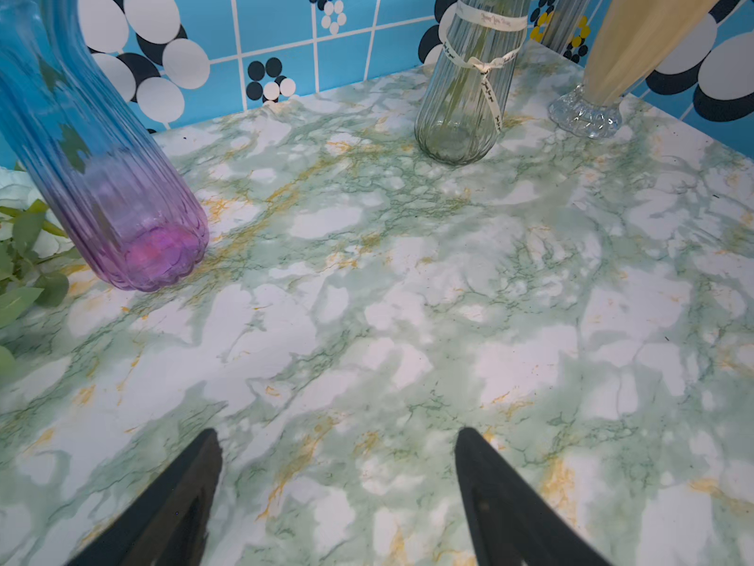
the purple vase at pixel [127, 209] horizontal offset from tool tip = Left: 16 centimetres
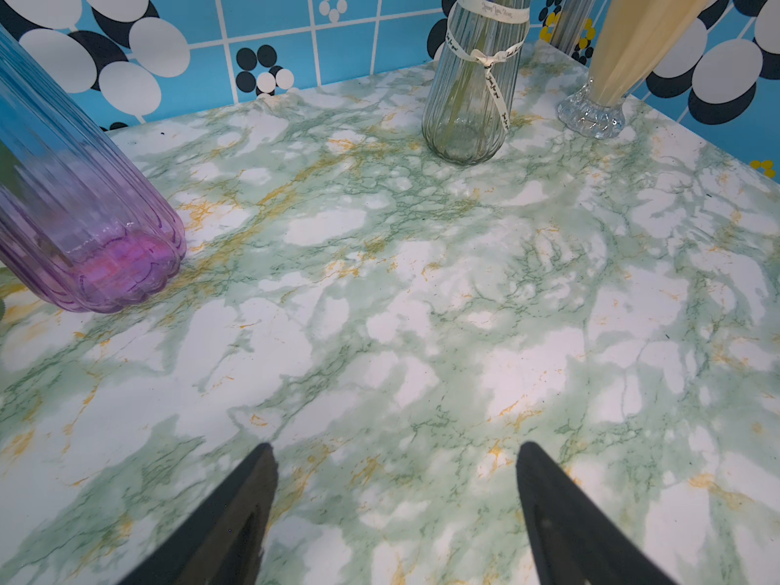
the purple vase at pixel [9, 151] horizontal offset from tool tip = Left: 21 centimetres
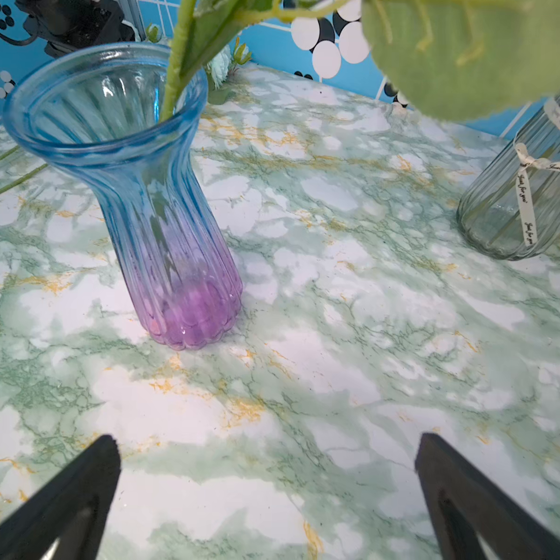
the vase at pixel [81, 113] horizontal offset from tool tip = Left: 11 centimetres
